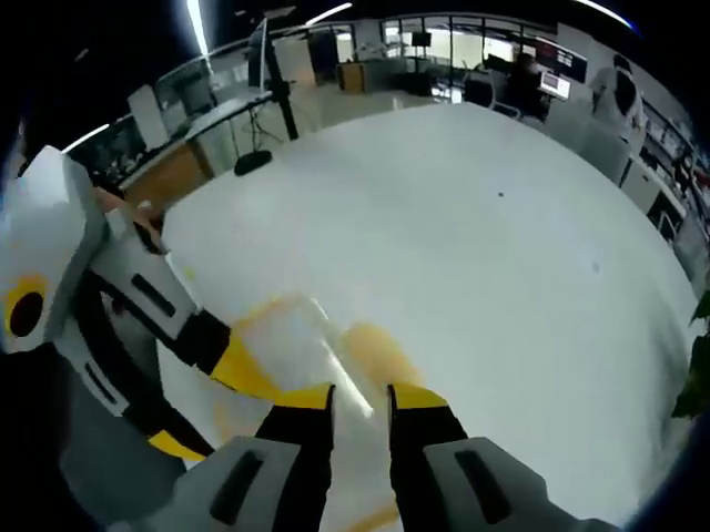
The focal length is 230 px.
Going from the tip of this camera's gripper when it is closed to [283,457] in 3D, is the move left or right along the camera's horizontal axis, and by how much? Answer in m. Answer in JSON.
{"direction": "left", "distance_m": 0.032}

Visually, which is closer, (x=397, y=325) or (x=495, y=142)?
(x=397, y=325)

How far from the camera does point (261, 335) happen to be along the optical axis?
240 millimetres

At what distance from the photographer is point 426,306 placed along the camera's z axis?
24.0 cm

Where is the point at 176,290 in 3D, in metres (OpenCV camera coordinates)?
(-0.080, 0.007, 0.081)

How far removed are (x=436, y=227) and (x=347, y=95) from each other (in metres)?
4.744

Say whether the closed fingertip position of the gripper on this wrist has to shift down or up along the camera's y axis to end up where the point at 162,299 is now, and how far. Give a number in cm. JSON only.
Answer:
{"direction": "up", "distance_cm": 4.4}

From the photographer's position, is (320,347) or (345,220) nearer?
(320,347)

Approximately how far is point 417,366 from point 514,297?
0.462ft

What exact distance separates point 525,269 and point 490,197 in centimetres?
15.0

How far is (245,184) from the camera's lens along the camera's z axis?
44.3 centimetres

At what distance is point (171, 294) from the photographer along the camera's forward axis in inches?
3.10

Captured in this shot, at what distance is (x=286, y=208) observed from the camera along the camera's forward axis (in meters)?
0.365

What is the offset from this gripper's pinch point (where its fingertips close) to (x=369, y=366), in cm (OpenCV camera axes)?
(-0.1, 3.2, 8.4)

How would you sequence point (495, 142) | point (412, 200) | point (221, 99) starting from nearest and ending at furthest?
point (412, 200), point (495, 142), point (221, 99)

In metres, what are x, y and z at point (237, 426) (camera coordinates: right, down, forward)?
(-0.124, 0.156, 0.182)

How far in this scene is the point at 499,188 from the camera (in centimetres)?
34.8

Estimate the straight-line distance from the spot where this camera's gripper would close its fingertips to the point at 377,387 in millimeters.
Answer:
86

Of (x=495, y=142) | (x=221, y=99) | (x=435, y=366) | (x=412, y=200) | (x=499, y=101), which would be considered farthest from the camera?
(x=221, y=99)

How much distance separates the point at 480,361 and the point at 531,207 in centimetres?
29.5

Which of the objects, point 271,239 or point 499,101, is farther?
point 499,101

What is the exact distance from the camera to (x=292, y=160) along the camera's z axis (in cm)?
47.8

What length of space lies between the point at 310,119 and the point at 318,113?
0.292 meters

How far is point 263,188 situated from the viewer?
417mm

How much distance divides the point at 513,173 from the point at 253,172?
575 mm

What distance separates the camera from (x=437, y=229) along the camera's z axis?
0.301 m

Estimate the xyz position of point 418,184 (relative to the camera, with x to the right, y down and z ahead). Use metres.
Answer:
(0.101, -0.151, 0.366)
